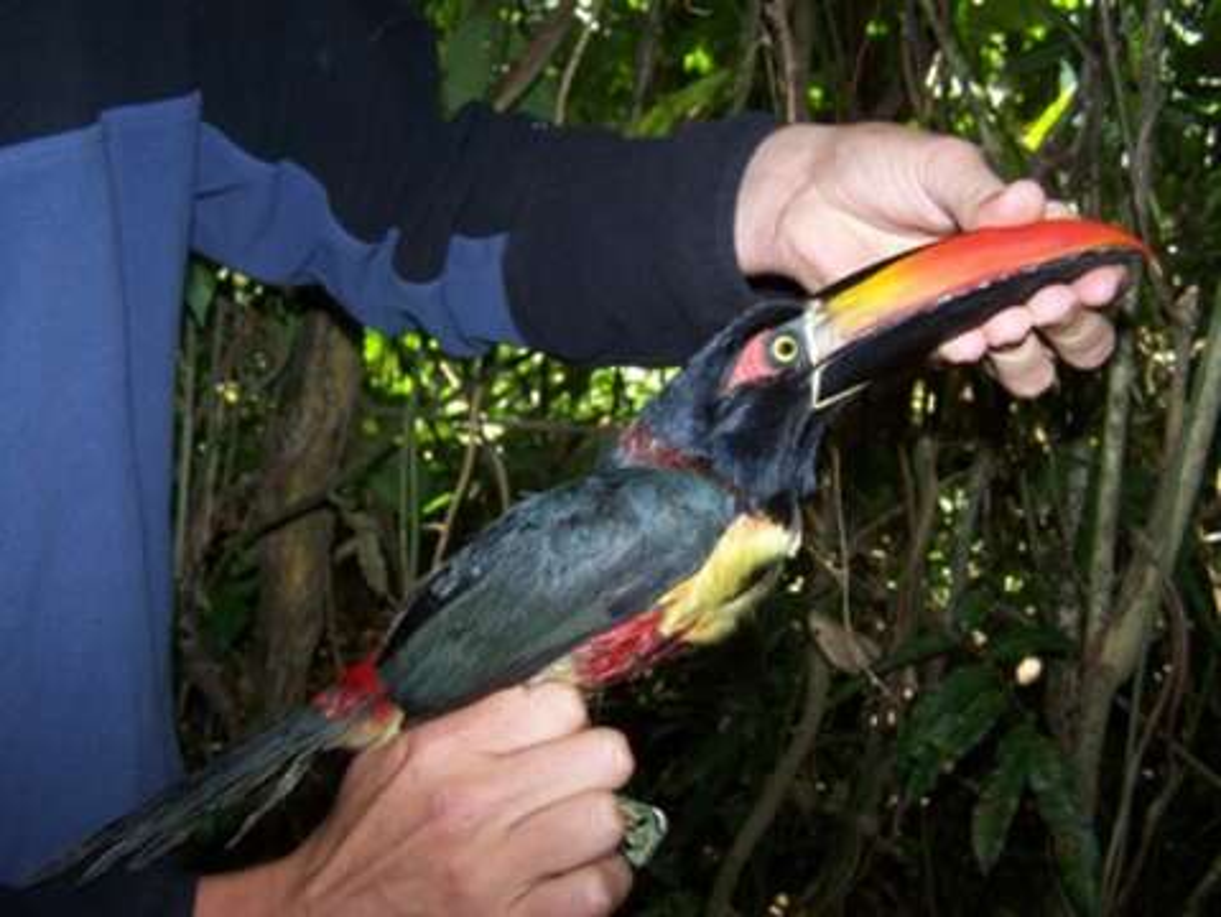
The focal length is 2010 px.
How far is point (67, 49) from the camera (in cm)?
68.3
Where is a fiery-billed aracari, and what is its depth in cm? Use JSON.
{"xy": [641, 520], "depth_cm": 69.1}
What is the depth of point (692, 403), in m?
0.715
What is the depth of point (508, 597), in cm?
70.3
